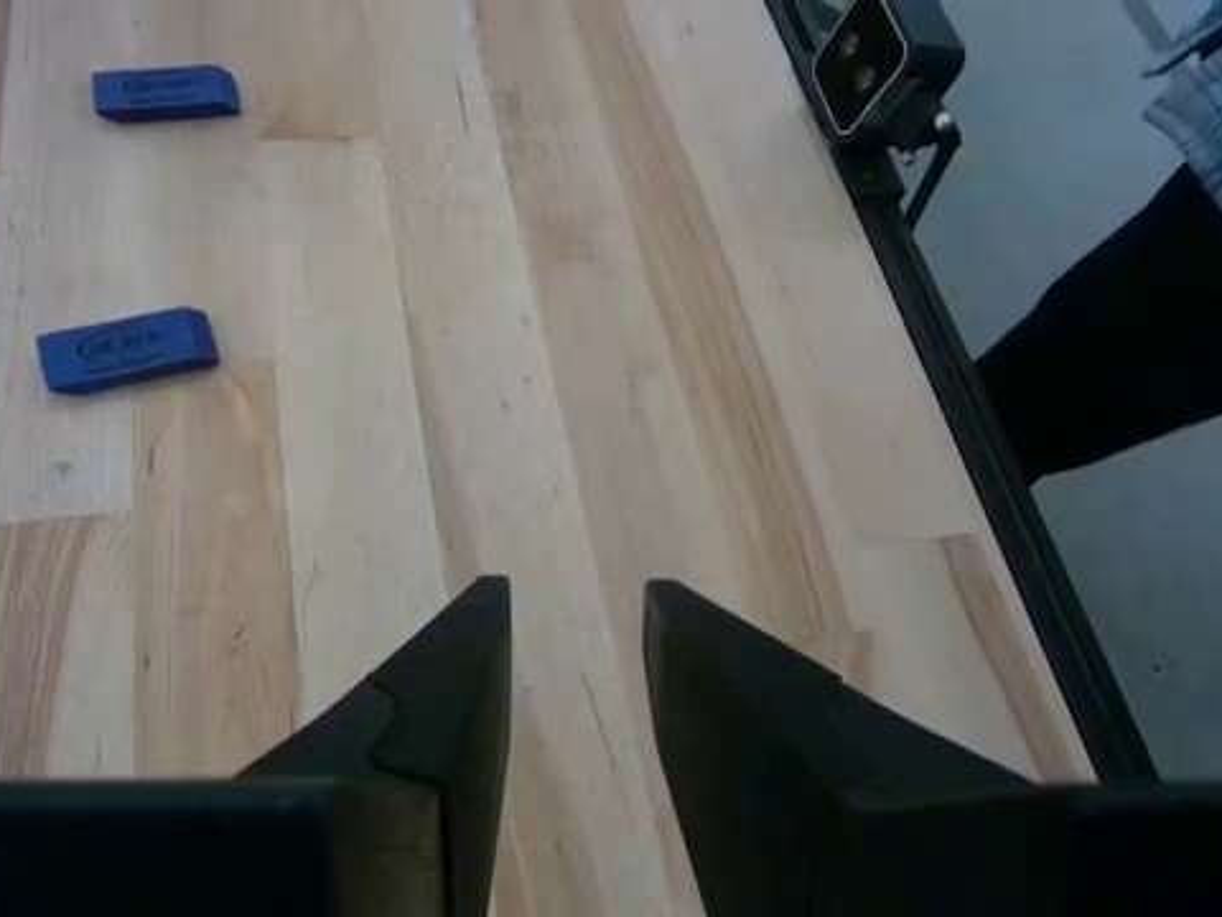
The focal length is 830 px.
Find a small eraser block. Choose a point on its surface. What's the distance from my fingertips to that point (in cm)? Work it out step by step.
Where the fingertips would meet: pixel (579, 612), depth: about 11.0 cm
Small eraser block: pixel (154, 345), depth: about 25.0 cm
Ahead = object depth - fingertip depth = 25.0 - 11.0 = 14.0 cm
Right of the fingertips: about -11.6 cm
Down from the fingertips: about -5.6 cm
Straight-line distance = sqrt(ahead^2 + right^2 + down^2) = sqrt(14.0^2 + (-11.6)^2 + (-5.6)^2) = 19.0 cm
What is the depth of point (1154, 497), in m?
0.982
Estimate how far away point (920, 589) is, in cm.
26.4
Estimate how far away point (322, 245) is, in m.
0.283
